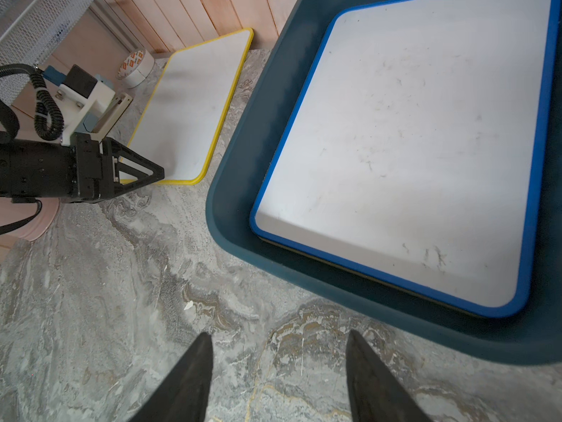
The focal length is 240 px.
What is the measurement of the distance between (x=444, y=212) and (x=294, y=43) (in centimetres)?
23.1

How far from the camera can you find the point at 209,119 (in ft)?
1.278

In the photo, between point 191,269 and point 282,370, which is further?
point 191,269

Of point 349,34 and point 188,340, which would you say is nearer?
point 188,340

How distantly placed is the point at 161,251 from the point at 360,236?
0.850 feet

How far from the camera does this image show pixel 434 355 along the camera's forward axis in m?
0.176

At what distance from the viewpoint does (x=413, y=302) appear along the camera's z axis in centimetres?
17.3

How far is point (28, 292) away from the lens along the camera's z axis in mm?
406

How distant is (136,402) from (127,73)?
1.929 feet

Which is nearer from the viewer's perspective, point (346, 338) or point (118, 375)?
point (346, 338)

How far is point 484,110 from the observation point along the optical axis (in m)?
0.205

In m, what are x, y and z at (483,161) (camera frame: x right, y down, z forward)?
(0.162, -0.037, 0.191)

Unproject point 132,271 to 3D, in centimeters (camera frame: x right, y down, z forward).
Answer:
(-20.3, 7.6, 32.8)

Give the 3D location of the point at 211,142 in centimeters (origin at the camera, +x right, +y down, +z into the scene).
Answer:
(-10.6, -9.8, 36.3)

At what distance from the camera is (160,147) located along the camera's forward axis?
413mm

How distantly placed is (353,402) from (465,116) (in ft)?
0.763

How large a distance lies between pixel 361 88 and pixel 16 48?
558 mm

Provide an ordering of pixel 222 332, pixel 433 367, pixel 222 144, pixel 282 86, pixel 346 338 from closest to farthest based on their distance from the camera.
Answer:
pixel 433 367 < pixel 346 338 < pixel 222 332 < pixel 282 86 < pixel 222 144

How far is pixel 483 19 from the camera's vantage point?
9.29 inches

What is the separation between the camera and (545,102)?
0.186 metres

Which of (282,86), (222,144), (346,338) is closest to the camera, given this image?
(346,338)

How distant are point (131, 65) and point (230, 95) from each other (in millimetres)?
329

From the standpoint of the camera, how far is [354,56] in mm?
280
